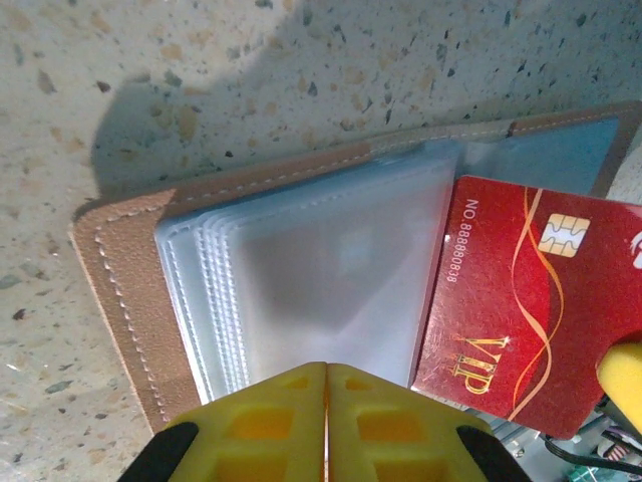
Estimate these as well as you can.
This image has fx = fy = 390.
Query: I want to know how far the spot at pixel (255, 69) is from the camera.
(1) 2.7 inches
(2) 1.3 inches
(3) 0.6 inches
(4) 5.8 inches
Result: 1
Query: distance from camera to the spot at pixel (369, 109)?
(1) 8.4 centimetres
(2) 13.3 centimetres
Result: 1
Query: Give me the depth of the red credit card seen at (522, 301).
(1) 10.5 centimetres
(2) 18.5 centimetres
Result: 1
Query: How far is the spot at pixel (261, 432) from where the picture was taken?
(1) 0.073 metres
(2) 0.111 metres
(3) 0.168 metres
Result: 1
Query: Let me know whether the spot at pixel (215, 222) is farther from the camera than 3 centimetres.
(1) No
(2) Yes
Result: 2
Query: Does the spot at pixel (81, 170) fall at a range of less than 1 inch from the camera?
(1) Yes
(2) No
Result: 2
